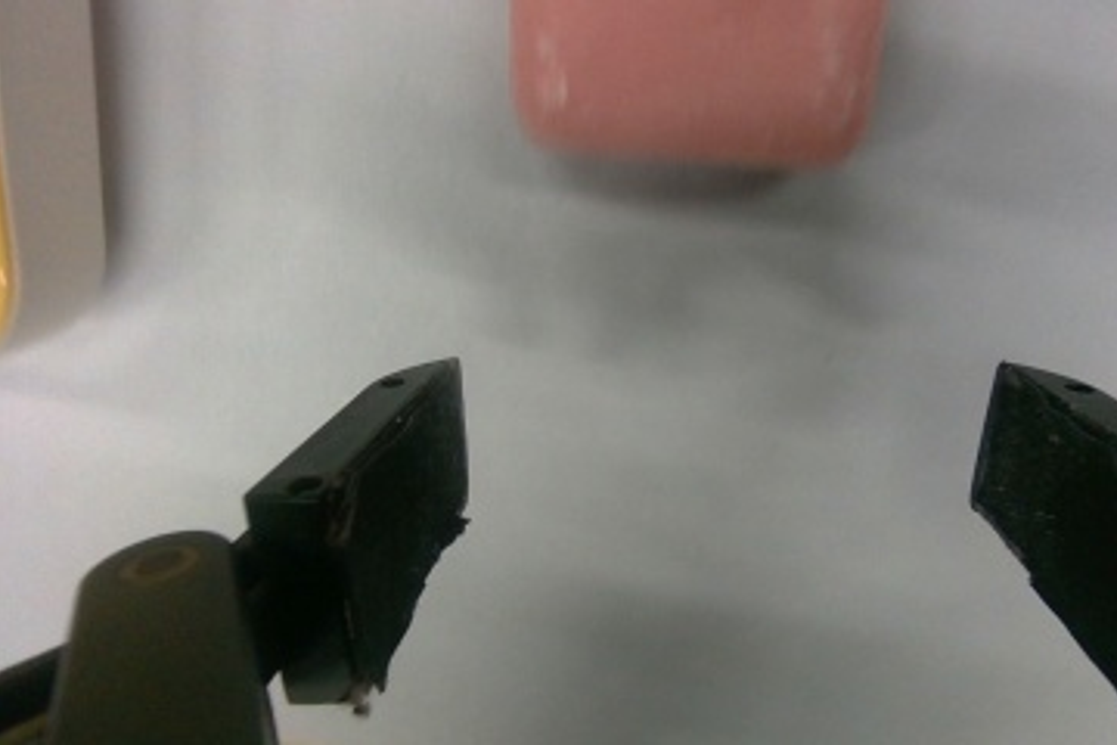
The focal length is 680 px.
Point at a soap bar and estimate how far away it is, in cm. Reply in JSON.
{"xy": [699, 79], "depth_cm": 9.3}
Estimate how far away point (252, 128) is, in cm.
12.1
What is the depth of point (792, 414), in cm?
14.3
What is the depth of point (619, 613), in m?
0.160
